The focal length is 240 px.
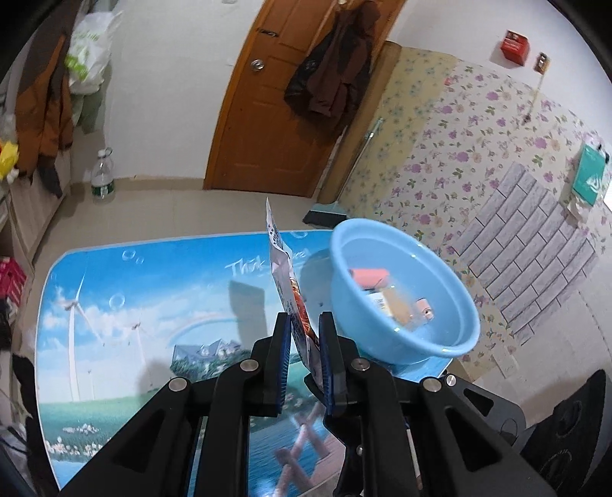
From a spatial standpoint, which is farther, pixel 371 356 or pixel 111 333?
pixel 371 356

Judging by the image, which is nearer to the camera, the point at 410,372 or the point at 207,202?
the point at 410,372

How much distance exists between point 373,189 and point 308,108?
690 millimetres

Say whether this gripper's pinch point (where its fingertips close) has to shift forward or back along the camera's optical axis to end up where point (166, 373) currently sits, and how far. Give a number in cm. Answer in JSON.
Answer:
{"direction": "forward", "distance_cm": 4.6}

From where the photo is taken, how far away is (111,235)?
88.2 centimetres

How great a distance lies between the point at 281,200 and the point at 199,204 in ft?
2.101

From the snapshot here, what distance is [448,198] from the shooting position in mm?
1061

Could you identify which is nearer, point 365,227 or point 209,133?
point 365,227

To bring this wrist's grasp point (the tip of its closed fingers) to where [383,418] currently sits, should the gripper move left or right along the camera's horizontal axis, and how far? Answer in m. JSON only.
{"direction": "right", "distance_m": 0.022}

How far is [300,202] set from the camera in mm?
1827

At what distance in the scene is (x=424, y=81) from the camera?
101.9 centimetres

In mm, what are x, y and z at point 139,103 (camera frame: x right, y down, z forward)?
(-929, -870, 844)

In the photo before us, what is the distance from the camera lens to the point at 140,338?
189 mm

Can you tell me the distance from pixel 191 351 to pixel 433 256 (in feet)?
1.309

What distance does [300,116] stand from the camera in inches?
54.31

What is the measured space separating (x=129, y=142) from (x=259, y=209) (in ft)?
3.270

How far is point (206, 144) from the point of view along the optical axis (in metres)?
1.262

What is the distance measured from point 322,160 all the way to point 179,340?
1.764 metres

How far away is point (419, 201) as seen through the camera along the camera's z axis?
1.218m

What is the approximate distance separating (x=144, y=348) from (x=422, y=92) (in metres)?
1.685

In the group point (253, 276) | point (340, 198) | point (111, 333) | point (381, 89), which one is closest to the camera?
point (111, 333)

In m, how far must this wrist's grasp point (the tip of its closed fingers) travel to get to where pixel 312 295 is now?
0.204

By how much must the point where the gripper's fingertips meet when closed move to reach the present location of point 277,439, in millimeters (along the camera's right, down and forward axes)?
(-25, 130, 37)

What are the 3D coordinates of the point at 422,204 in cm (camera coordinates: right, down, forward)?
(67.3, -31.3, 120.6)

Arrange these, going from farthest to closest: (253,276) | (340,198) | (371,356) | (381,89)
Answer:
(340,198), (381,89), (253,276), (371,356)

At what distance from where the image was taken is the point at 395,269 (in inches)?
15.72

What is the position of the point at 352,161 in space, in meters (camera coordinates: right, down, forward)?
(0.337, -0.695, 1.559)
